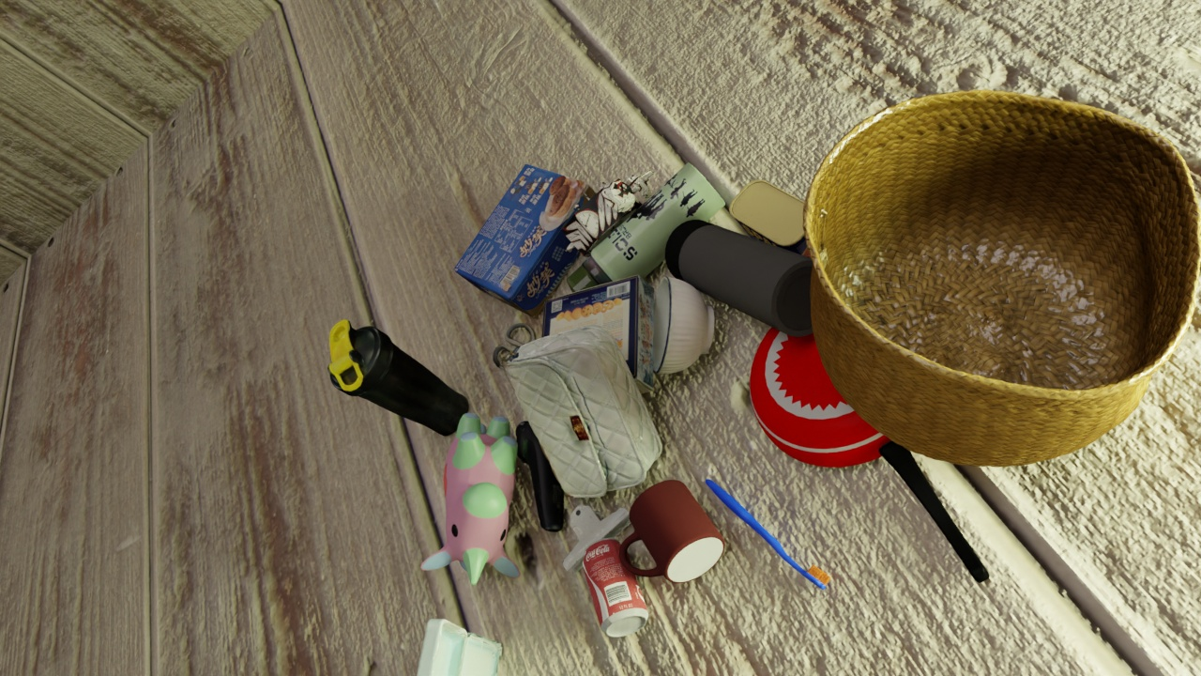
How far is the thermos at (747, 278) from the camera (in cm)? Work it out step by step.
Edge pixels: (665, 243), (810, 302)
Real size across the view ≈ 18.0 cm
Size in pixels = √((810 - 665)² + (302 - 243)²) = 157 px
Focal length ≈ 860 px
Distance from the camera = focal length · real size / size in pixels = 860 · 18.0 / 157 = 98.6 cm
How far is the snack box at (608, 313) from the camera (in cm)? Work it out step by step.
Edge pixels: (640, 278), (640, 389)
Real size across the view ≈ 13.8 cm
Size in pixels = 389 - 278 = 111 px
Distance from the camera = focal length · real size / size in pixels = 860 · 13.8 / 111 = 106.9 cm
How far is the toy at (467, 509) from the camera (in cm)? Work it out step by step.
Edge pixels: (506, 419), (469, 581)
Real size across the view ≈ 21.1 cm
Size in pixels = √((506 - 469)² + (581 - 419)²) = 166 px
Distance from the camera = focal length · real size / size in pixels = 860 · 21.1 / 166 = 109.3 cm
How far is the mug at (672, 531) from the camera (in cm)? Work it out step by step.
Edge pixels: (620, 545), (724, 545)
Real size across the view ≈ 11.2 cm
Size in pixels = 724 - 620 = 104 px
Distance from the camera = focal length · real size / size in pixels = 860 · 11.2 / 104 = 92.6 cm
